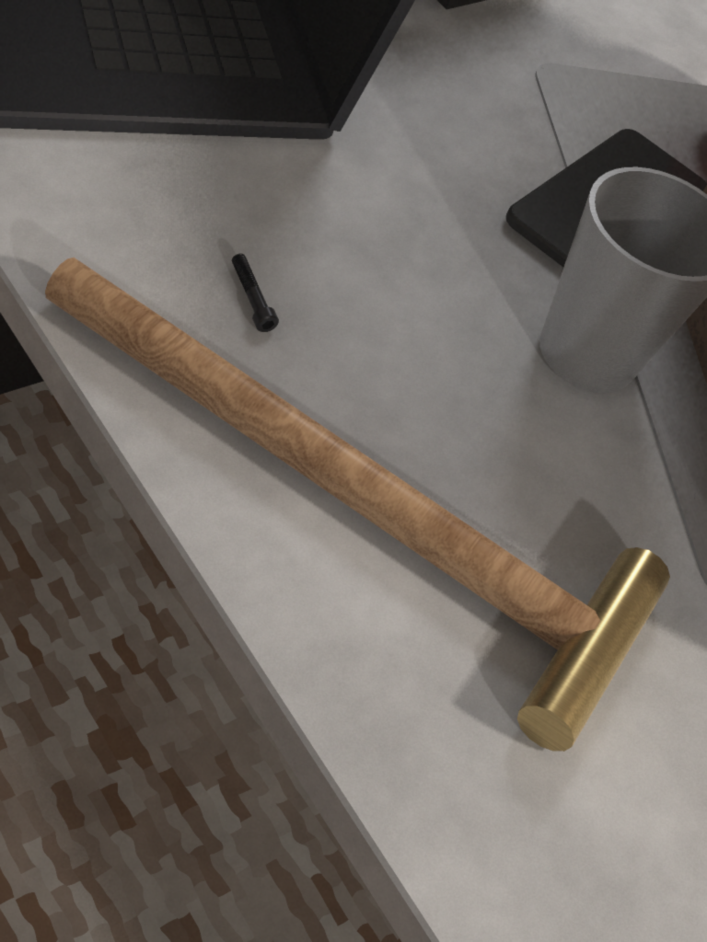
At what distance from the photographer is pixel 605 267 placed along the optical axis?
66.7cm

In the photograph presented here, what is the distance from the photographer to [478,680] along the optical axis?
608mm

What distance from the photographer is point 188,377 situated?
0.645m

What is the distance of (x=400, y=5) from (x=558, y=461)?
265mm

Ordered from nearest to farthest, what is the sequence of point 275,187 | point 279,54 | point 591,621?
1. point 591,621
2. point 275,187
3. point 279,54

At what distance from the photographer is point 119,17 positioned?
80.9 cm

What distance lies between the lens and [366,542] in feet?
2.094

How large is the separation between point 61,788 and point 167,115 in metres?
0.769

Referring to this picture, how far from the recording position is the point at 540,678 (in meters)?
0.599

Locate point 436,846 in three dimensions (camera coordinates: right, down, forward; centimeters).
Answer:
(3.4, 15.3, 55.4)

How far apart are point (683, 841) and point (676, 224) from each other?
1.045ft

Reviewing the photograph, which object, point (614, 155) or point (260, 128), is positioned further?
point (614, 155)

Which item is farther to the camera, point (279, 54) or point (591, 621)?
point (279, 54)

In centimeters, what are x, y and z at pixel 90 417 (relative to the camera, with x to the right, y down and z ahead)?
(-12.5, -2.6, 64.4)

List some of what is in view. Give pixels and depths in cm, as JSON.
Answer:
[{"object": "hammer", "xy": [396, 510], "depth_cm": 62.6}]

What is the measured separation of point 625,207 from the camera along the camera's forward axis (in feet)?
2.343

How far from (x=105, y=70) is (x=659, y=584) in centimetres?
42.5

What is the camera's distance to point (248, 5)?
85.0cm
